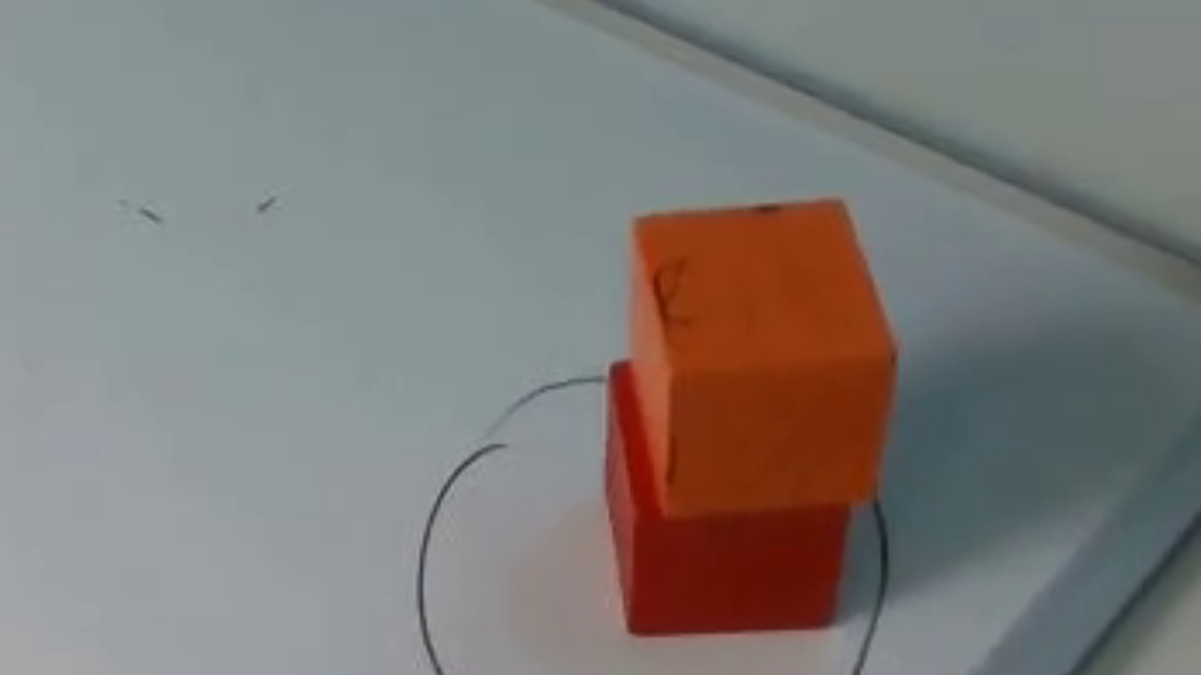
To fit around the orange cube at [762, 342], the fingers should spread 5.9 cm.
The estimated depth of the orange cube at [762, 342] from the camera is 46.1 cm.
